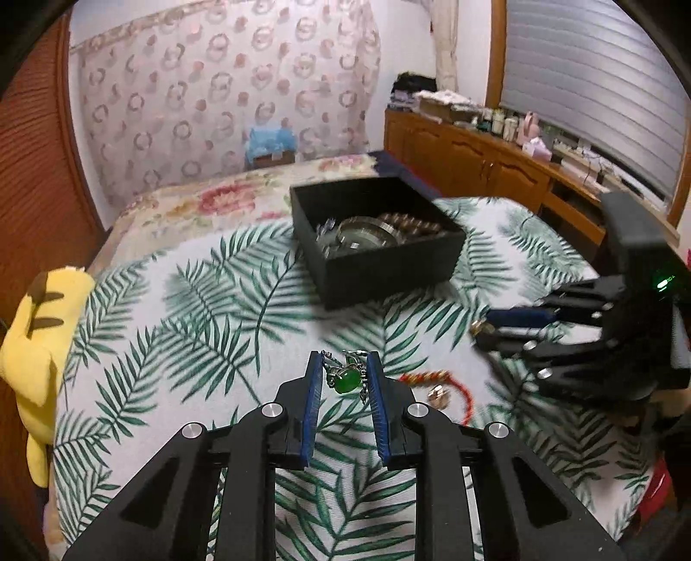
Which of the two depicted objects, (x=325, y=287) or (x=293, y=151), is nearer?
(x=325, y=287)

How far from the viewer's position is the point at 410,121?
1645mm

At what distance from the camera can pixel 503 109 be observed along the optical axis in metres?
1.296

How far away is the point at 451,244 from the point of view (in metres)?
0.205

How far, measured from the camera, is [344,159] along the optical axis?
4.285 ft

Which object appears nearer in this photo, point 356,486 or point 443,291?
point 356,486

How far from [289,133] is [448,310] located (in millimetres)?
1971

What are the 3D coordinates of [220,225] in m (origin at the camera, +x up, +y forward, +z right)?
(0.237, 0.835, -0.433)

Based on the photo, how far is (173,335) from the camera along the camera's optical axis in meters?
0.191

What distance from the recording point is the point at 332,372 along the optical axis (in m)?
0.122

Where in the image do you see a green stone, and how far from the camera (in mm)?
(346, 381), 120 mm

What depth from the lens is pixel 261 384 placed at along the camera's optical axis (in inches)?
6.61

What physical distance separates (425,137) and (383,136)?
0.564m

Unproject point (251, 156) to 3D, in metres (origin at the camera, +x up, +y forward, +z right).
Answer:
(0.985, 1.640, -0.669)

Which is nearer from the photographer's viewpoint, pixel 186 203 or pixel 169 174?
pixel 186 203

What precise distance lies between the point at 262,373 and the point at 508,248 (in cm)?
31.0

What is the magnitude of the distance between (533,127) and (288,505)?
1770 mm

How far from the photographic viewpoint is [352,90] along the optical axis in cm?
160.6
